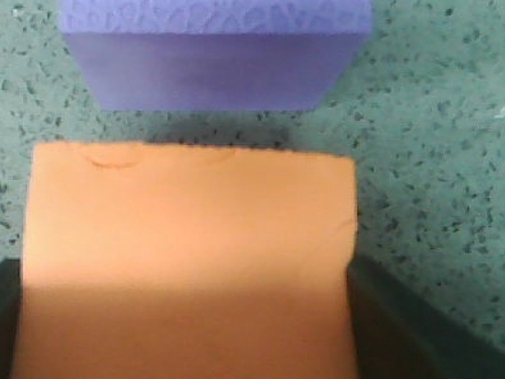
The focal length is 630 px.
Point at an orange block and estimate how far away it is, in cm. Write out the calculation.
Location: (185, 350)
Edge pixels: (21, 316), (347, 316)
Apparent span = 347 - 21 = 326 px
True span: about 5.5 cm
Depth = focal length * true span / apparent span = 630 * 5.5 / 326 = 10.6 cm
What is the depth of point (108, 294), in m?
0.107
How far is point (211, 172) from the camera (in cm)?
11.4
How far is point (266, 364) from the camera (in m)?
0.105
